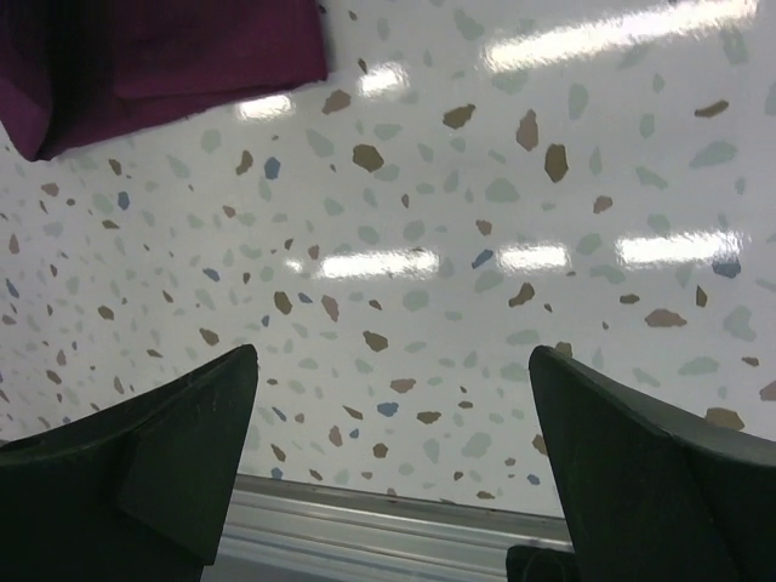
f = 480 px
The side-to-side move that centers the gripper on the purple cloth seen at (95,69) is 20.9 centimeters to the left.
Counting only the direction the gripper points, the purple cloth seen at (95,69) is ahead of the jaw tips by 24.8 centimeters.
